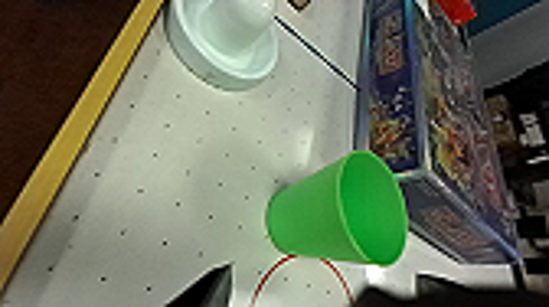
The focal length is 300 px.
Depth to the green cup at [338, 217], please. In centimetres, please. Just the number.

17.3

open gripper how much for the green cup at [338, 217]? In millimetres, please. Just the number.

62

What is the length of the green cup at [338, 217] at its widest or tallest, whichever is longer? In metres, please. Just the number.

0.101

